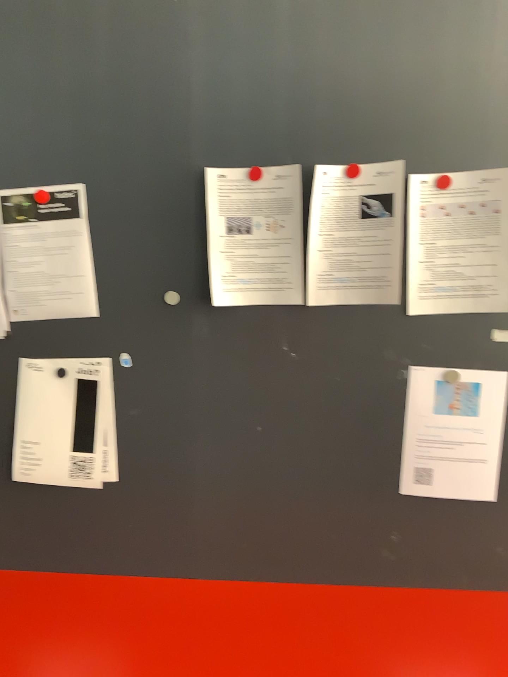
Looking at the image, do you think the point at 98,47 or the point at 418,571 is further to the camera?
the point at 418,571

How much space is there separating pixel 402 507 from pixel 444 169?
30.1 inches

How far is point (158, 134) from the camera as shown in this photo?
123cm

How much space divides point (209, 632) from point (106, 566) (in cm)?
34

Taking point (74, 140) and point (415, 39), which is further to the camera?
point (74, 140)

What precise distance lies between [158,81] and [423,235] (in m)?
0.66

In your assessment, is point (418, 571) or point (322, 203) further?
point (418, 571)

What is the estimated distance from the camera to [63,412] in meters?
1.33

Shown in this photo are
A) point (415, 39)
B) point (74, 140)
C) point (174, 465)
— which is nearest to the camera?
point (415, 39)

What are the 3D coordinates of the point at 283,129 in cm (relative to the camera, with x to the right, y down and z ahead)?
(6, -43, 121)

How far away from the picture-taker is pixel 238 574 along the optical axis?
4.43ft

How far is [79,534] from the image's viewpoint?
4.49 ft

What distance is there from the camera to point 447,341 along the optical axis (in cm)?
125

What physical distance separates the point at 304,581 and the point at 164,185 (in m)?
0.97

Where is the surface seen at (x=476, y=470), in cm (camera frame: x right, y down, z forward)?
(51, 32, 128)

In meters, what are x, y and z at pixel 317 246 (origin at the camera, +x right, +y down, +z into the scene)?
(0.14, -0.18, 1.22)

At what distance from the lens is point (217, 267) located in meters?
1.25

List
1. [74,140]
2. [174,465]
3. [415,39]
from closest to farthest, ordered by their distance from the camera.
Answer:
1. [415,39]
2. [74,140]
3. [174,465]

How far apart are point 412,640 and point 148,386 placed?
0.77 m

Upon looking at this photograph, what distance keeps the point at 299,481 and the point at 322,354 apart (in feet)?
1.00

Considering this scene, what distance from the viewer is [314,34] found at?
3.88 ft

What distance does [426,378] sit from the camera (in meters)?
1.26

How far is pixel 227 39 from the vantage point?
1195 mm
